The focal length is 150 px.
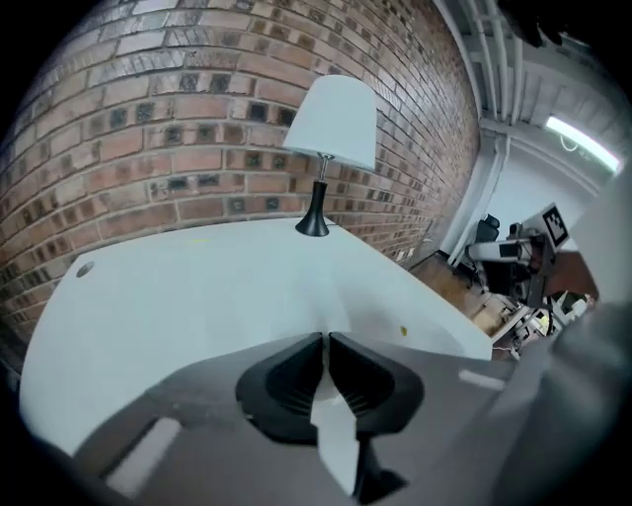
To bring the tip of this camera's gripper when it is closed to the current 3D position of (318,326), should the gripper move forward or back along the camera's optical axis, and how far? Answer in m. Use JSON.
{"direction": "forward", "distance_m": 0.070}

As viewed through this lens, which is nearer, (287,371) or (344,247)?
(287,371)

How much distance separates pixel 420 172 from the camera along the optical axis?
75.3 cm

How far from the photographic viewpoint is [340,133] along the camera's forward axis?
0.218 meters

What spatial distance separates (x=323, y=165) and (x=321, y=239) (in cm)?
18.5

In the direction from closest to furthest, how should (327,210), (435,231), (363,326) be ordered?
(363,326)
(327,210)
(435,231)

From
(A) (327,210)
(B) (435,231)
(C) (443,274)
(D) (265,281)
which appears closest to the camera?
(D) (265,281)

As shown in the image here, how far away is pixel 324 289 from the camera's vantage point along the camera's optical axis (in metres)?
0.238

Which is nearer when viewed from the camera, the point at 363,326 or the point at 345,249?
the point at 363,326

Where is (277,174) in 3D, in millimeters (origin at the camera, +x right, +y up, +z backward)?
(-118, 232, -375)

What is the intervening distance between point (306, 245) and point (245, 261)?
0.141 meters

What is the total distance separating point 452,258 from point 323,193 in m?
3.010

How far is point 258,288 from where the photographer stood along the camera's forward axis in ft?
0.695

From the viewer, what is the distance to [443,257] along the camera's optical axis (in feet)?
7.923

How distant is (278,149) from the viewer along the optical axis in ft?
1.103

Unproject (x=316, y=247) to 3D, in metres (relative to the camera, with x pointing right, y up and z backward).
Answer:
(-0.009, 0.024, -0.345)

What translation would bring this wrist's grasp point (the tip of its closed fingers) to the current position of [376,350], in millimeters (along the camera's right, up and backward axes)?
(24, 0, 34)

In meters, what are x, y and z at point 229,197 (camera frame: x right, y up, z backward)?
(-0.235, 0.157, -0.337)

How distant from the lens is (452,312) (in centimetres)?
23.4

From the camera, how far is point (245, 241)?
0.309 m

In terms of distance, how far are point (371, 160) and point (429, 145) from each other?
0.841 meters

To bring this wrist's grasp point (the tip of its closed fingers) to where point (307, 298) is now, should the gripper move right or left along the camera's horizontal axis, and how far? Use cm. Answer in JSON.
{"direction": "left", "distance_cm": 2.7}

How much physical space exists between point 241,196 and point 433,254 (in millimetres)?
2934

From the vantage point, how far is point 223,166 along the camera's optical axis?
288mm

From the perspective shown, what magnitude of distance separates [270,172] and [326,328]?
0.395m

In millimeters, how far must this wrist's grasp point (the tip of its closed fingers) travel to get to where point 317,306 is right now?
98
